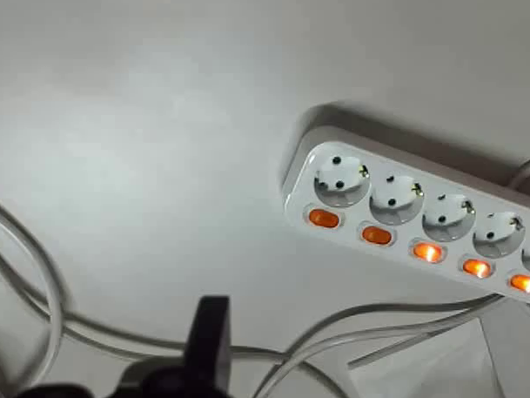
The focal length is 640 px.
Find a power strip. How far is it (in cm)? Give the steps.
Location: (384, 202)
Endpoints: (463, 283), (498, 186)
Apparent size = sqrt((498 - 463)^2 + (283 - 186)^2) = 103 px
Actual size ≈ 7.8 cm
Depth = focal length * actual size / apparent size = 640 * 7.8 / 103 = 48.5 cm
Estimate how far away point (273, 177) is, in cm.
48.0
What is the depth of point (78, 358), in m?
0.539
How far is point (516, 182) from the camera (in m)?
0.497
